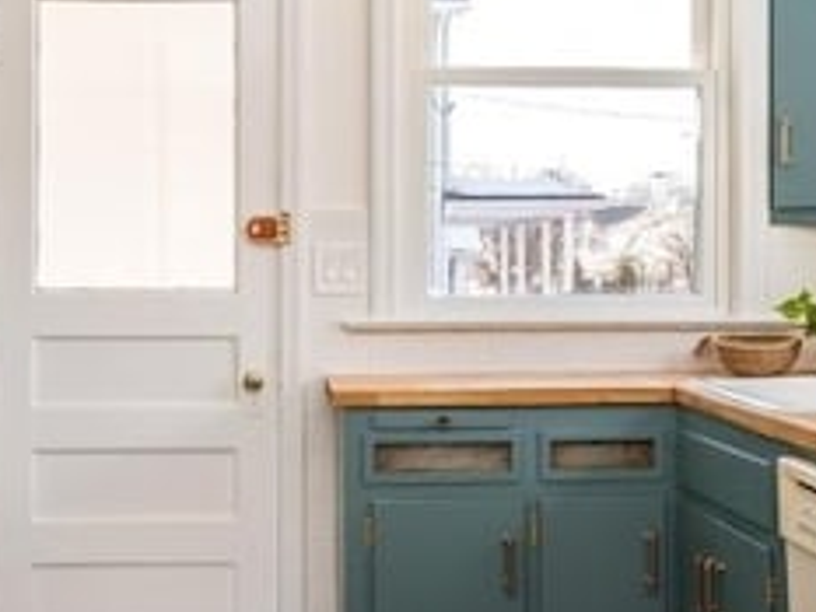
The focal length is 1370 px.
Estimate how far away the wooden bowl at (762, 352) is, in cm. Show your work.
Opposite edges: (711, 349), (803, 348)
True size ≈ 23.5 cm
Size in the image = sqrt((803 - 711)^2 + (349 - 348)^2) = 92 px
Distance from the camera = focal length * true size / size in the image = 1370 * 23.5 / 92 = 349.9 cm
